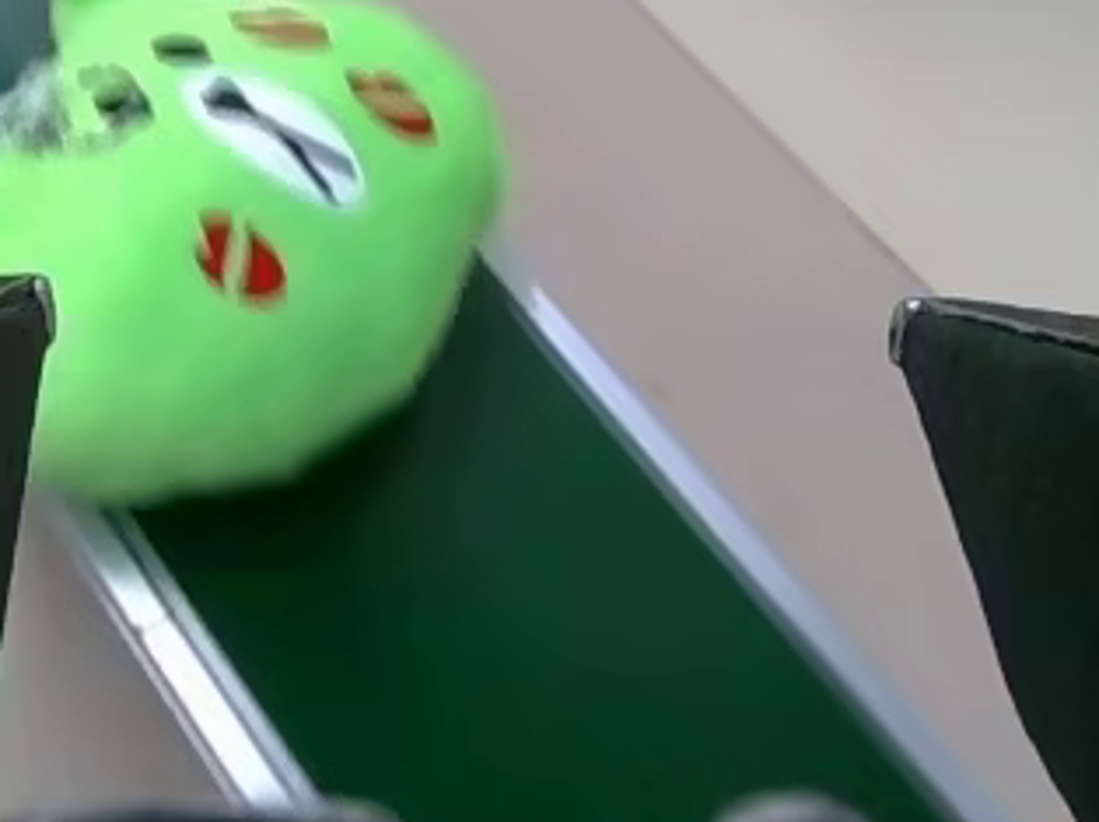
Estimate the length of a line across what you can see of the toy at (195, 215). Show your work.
Real size ≈ 7.5 cm
Endpoints: (51, 63), (381, 410)
Apparent size = √((381 − 51)² + (410 − 63)²) = 479 px
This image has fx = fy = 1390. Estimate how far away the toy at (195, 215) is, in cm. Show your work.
Depth = focal length × real size / apparent size = 1390 × 7.5 / 479 = 21.8 cm
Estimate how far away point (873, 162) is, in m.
0.360
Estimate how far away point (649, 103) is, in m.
0.361
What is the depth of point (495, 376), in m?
0.235
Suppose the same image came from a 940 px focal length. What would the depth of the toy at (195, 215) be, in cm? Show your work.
Depth = focal length × real size / apparent size = 940 × 7.5 / 479 = 14.7 cm
